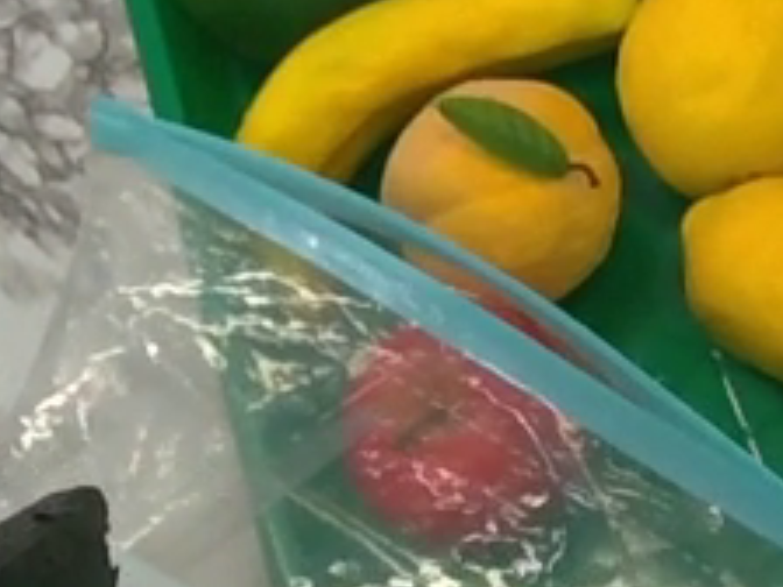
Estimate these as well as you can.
Grasp planning: width of the red apple located at <456, 455>? [cm] No need to be exact.
6

If I'm looking through this camera, how far away is the red apple located at <456, 455>? [cm] No need to be exact.
36

How much distance separates the camera from the banana located at <365, 71>? [cm] No need to be exact.
46

